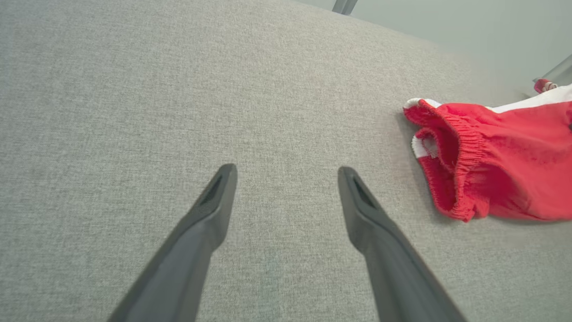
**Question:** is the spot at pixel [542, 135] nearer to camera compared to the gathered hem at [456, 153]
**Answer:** Nope

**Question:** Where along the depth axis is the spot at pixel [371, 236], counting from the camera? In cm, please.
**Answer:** Roughly 7.6 cm

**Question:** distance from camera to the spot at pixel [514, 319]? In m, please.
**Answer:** Roughly 0.207 m

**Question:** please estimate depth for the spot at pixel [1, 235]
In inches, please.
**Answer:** Roughly 4.6 in

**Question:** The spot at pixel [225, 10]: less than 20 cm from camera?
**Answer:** Nope

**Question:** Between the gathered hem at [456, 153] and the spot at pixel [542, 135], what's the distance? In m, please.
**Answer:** Roughly 0.135 m

